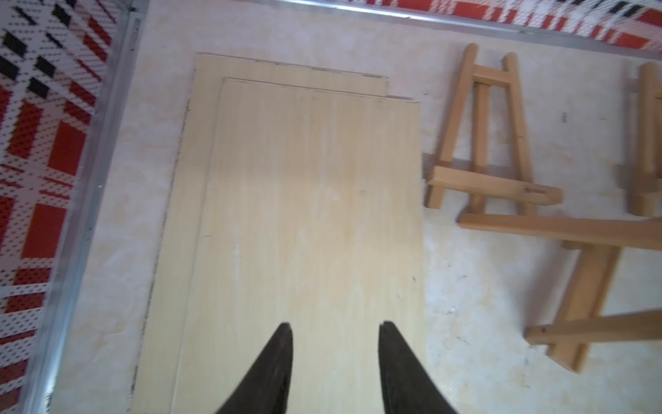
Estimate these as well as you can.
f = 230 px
Figure out whether the wooden leg at (463, 85) lies left or right of the hand.
(A) left
(B) right
Answer: (B)
Quick check: the wooden easel at (472, 181) or the thin wooden sheet at (309, 253), which is closer to the claw?
(A) the thin wooden sheet
(B) the wooden easel
Answer: (A)
What vertical offset, in the gripper frame, lies between the wooden leg at (463, 85) and the gripper's approach axis?
(A) up 80 millimetres
(B) down 80 millimetres
Answer: (A)
Could you estimate how far the wooden leg at (463, 85) is from the camera?
(A) 379 millimetres
(B) 713 millimetres
Answer: (A)
